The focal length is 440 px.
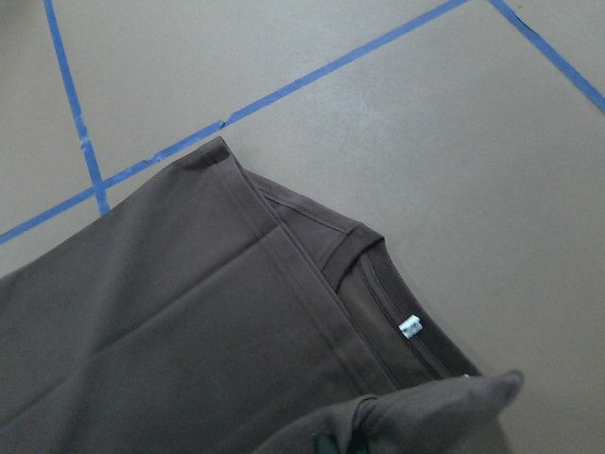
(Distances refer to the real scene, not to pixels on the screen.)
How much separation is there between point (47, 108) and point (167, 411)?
0.340 meters

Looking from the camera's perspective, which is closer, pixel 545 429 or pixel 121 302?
pixel 545 429

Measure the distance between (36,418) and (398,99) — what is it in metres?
0.376

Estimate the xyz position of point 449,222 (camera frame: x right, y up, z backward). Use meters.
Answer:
(0.106, 0.002, -0.319)

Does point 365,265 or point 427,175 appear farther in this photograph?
point 427,175

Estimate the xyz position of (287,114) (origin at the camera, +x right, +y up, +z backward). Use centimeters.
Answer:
(-1.4, 9.8, -38.7)

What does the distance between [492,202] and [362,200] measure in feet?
0.308

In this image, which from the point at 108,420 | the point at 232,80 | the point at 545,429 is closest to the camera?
the point at 545,429

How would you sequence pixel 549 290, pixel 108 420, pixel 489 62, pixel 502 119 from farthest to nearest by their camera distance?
pixel 489 62 > pixel 502 119 > pixel 108 420 > pixel 549 290

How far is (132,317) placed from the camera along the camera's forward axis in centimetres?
33.9

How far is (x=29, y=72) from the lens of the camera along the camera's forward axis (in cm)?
48.3

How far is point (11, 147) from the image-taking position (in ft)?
1.447

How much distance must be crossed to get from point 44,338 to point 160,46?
303 millimetres

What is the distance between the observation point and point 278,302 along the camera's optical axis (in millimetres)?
320

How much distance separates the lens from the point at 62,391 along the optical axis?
326mm

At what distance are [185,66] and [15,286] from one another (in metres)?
0.255

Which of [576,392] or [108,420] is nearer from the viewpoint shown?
[576,392]

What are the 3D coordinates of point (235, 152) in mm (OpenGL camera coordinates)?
(-59, 64, -382)

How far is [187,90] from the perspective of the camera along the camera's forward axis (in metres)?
0.424

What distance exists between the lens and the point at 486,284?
29.7 centimetres

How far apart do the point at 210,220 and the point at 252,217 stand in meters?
0.037

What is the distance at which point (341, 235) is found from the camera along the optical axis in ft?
1.082

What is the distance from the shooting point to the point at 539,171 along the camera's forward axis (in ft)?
1.052
